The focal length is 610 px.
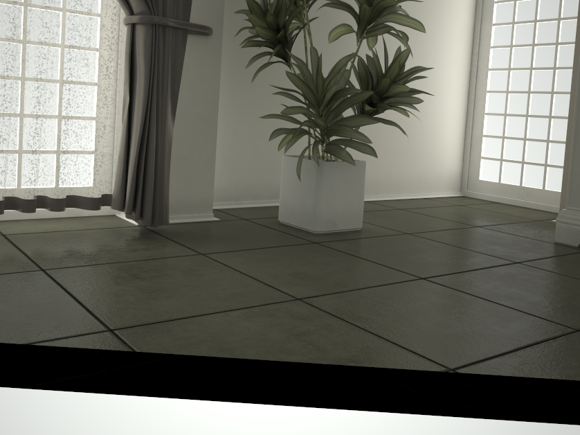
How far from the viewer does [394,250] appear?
277 cm

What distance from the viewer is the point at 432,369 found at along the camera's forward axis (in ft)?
4.95

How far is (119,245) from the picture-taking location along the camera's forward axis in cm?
248

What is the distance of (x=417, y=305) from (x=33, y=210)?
1588 millimetres

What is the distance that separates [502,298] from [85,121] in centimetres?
183

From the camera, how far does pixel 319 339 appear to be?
1639mm

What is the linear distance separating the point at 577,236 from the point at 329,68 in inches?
68.4

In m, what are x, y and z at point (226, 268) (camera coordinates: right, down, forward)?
(-0.23, 0.18, 2.26)

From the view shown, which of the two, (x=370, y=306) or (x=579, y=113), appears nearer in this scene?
(x=370, y=306)

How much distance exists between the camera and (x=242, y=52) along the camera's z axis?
3456mm

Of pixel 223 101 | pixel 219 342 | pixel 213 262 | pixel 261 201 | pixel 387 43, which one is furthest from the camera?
pixel 387 43

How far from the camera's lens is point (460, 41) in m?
4.61

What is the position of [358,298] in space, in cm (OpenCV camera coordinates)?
(22, 26, 201)

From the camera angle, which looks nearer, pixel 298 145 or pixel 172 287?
pixel 172 287

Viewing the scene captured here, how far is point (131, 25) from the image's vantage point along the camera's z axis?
8.13ft

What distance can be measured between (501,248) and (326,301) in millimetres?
1358

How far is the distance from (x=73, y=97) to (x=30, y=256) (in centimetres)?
72

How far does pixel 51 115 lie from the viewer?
257 cm

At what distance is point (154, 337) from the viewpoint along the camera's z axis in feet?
5.14

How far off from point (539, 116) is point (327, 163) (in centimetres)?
216

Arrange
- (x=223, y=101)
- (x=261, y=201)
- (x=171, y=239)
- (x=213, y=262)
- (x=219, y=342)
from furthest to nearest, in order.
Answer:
(x=261, y=201) → (x=223, y=101) → (x=171, y=239) → (x=213, y=262) → (x=219, y=342)

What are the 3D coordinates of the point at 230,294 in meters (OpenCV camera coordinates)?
(-0.19, 0.24, 1.96)

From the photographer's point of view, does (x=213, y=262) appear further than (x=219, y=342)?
Yes
